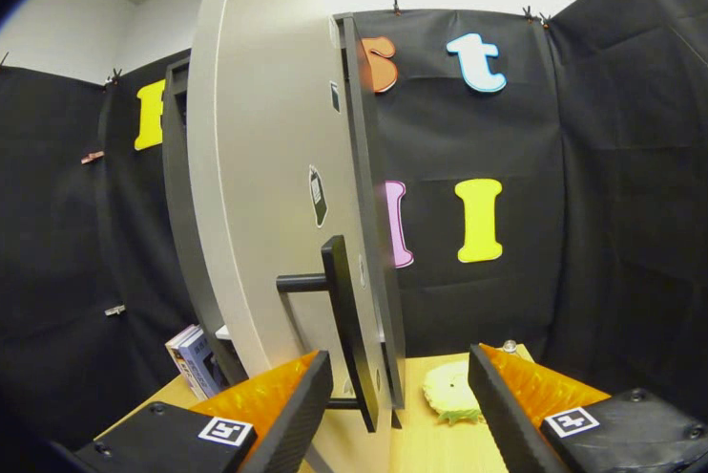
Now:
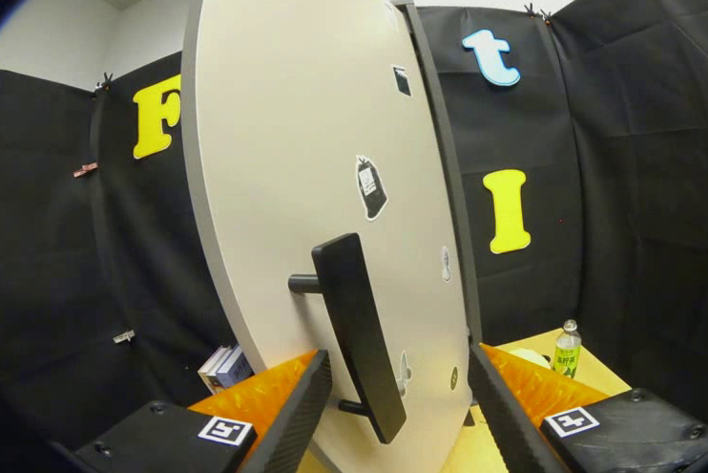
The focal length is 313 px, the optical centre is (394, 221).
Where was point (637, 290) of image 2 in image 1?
[610, 314]
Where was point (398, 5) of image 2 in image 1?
[338, 19]
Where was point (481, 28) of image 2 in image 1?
[469, 31]
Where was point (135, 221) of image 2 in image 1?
[133, 207]
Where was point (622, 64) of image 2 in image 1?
[615, 72]
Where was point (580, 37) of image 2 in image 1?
[576, 42]
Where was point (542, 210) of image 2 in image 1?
[518, 222]
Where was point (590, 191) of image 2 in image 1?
[572, 205]
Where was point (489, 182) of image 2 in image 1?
[461, 191]
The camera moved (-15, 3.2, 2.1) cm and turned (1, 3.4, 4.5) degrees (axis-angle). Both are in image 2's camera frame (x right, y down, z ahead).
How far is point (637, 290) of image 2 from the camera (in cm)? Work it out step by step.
In image 1: (610, 314)
Lens distortion: too large to triangulate
Estimated depth ≈ 77.7 cm
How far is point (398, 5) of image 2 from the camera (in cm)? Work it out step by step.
In image 1: (338, 19)
Lens distortion: too large to triangulate
Estimated depth ≈ 37.0 cm
